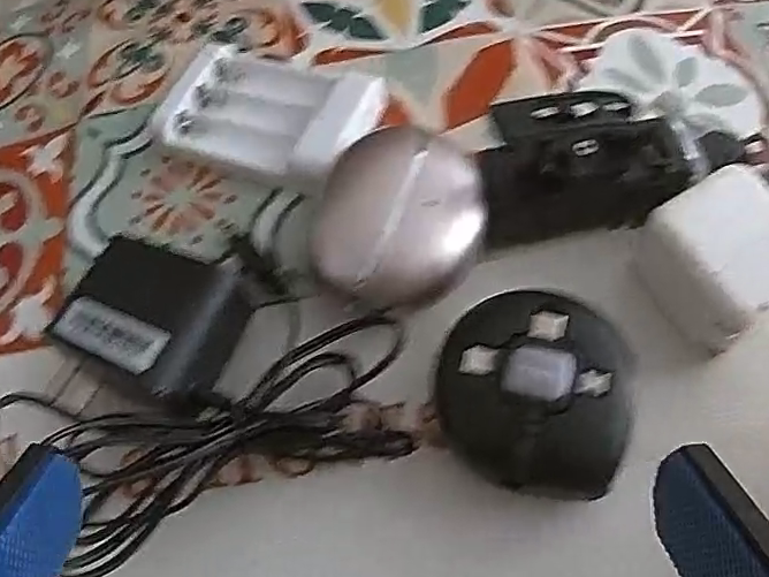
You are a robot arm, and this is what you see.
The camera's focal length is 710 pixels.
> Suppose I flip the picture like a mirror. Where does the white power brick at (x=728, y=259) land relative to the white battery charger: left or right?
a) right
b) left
b) left
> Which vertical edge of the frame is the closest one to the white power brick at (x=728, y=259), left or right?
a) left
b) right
b) right
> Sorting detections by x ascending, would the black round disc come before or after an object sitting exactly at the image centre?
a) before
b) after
b) after
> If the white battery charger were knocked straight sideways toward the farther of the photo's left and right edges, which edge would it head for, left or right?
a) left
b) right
b) right
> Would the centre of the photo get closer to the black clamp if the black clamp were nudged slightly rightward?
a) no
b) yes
a) no
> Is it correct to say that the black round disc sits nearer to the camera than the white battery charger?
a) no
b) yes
b) yes
